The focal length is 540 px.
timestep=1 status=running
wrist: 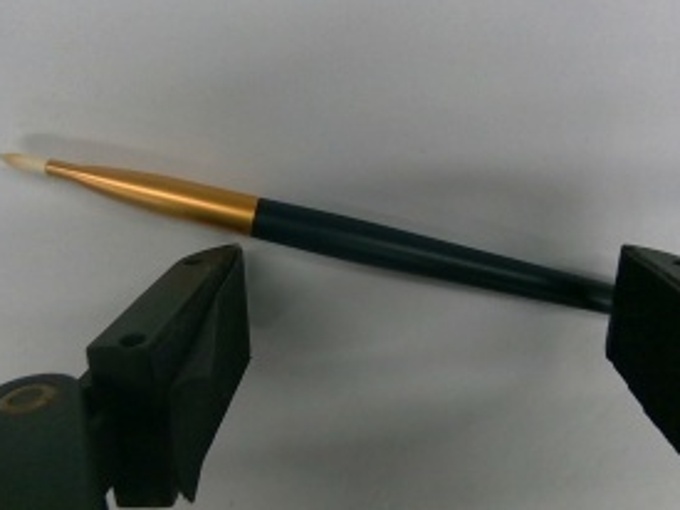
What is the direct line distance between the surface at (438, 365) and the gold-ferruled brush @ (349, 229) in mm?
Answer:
Approx. 36 millimeters.
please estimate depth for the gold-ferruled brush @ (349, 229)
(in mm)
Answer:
Approx. 99 millimeters.
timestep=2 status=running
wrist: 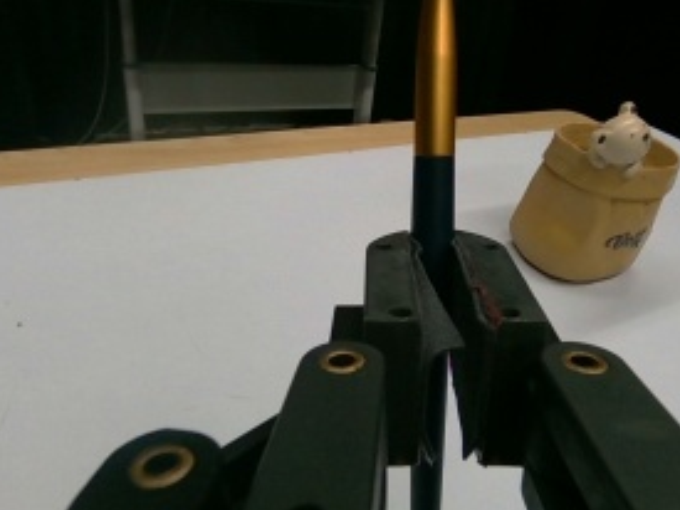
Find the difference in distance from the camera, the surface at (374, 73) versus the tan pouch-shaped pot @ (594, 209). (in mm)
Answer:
Approx. 1514 millimeters.
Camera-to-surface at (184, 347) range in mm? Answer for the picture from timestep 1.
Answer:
Approx. 70 millimeters.
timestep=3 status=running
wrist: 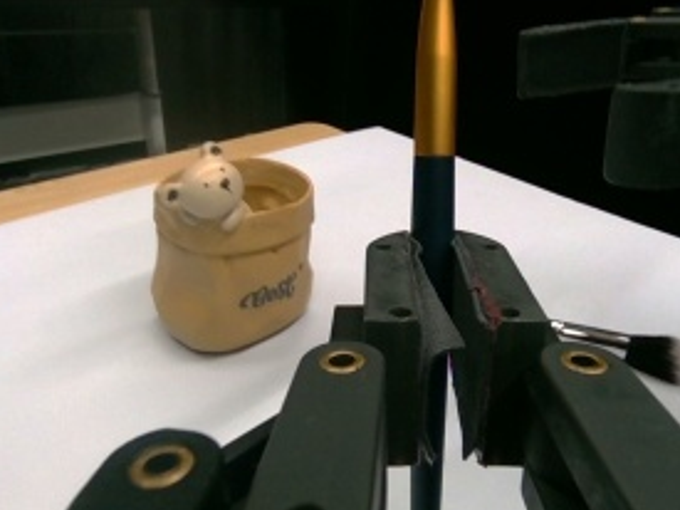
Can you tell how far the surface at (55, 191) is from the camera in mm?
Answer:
Approx. 469 millimeters.
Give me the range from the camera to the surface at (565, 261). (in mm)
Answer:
Approx. 380 millimeters.
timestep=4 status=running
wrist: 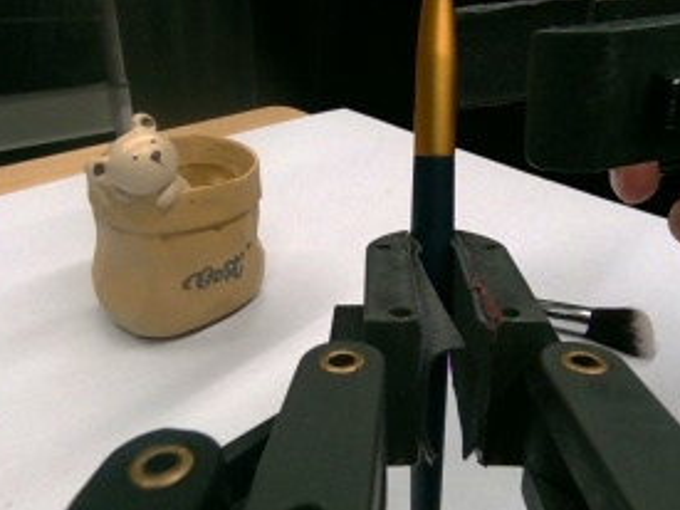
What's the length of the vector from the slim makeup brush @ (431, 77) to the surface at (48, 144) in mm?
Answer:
Approx. 1838 millimeters.
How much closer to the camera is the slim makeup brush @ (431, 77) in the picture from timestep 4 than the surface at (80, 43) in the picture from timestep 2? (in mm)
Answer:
1401 millimeters.
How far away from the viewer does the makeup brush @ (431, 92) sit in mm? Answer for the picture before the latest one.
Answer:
Approx. 85 millimeters.
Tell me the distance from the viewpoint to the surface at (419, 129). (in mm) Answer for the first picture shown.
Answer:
Approx. 97 millimeters.
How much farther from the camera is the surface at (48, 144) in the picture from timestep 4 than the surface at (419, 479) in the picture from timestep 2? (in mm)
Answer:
1571 millimeters.
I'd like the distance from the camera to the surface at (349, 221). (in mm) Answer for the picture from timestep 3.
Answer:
Approx. 411 millimeters.
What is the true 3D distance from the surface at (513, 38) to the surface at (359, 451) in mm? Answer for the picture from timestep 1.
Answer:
Approx. 89 millimeters.
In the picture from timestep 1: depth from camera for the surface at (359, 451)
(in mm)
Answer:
Approx. 117 millimeters.
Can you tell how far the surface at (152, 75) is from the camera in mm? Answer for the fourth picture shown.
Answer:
Approx. 1753 millimeters.
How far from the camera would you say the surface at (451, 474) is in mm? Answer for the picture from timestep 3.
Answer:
Approx. 224 millimeters.
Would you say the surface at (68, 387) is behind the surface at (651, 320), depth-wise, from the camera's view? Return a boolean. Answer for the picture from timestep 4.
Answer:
False
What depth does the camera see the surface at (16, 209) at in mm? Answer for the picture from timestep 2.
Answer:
Approx. 321 millimeters.
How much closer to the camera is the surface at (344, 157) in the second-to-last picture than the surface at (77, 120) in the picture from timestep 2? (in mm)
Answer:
1056 millimeters.
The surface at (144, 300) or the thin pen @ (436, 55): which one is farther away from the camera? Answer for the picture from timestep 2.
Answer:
The surface at (144, 300).
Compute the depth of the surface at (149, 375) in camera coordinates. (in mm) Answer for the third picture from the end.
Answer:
Approx. 229 millimeters.
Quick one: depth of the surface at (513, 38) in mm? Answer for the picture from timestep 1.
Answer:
Approx. 93 millimeters.
